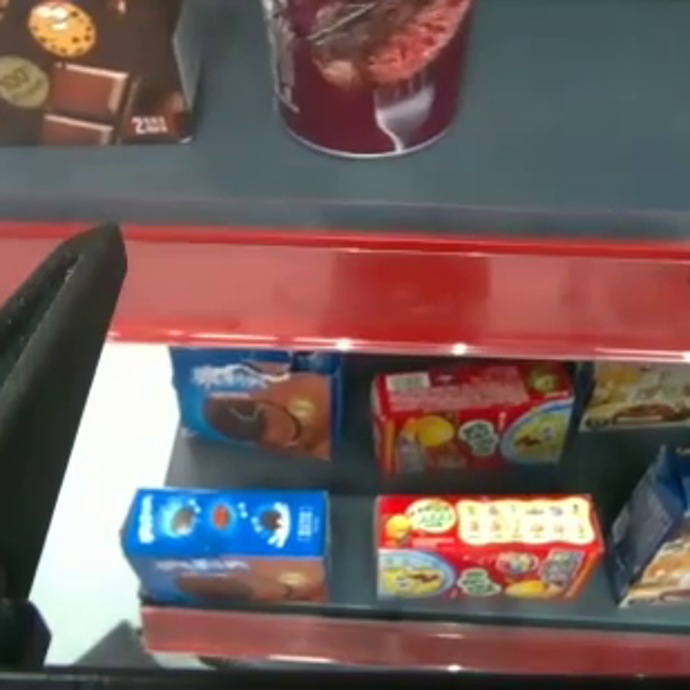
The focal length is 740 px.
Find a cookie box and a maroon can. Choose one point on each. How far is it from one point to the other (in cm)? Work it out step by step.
Cookie box: pixel (3, 10), depth ~ 20.9 cm
Maroon can: pixel (374, 21), depth ~ 20.6 cm
Difference in the image plane ~ 10.6 cm
Depth difference = 20.9 - 20.6 = 0.3 cm
Distance = sqrt(difference in the image plane**2 + depth difference**2) = sqrt(10.6**2 + 0.3**2) = 10.6 cm
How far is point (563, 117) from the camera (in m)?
0.266
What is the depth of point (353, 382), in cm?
62.3
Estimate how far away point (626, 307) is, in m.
0.219
